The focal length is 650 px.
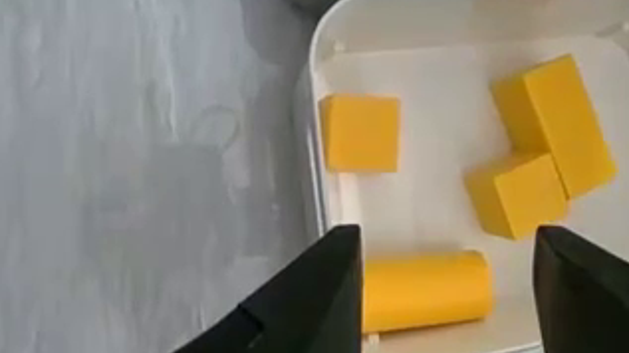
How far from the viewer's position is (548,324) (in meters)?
0.10

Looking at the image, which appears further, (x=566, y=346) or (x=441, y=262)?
(x=441, y=262)

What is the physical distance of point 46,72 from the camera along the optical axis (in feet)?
0.90

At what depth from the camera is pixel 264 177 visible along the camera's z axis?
0.29 meters

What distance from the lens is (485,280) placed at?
0.28 metres

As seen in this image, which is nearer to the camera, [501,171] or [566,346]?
[566,346]

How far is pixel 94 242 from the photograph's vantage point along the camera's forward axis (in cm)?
27.7

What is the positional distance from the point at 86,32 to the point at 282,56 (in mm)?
82

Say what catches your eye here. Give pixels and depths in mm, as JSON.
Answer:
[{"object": "yellow cylinder", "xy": [425, 290], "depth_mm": 268}]

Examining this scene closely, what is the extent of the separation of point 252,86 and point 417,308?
4.71 inches

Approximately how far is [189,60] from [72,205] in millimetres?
77

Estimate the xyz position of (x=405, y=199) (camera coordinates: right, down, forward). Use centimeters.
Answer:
(4.2, 1.0, 29.5)

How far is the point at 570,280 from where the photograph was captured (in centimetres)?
8.6

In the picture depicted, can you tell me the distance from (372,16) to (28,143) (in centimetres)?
14.8

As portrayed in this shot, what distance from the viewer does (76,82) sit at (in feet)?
0.91

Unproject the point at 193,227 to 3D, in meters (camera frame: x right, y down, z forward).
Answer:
(-0.051, 0.021, 0.284)

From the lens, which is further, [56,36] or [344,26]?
[56,36]

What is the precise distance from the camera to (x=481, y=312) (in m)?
0.28
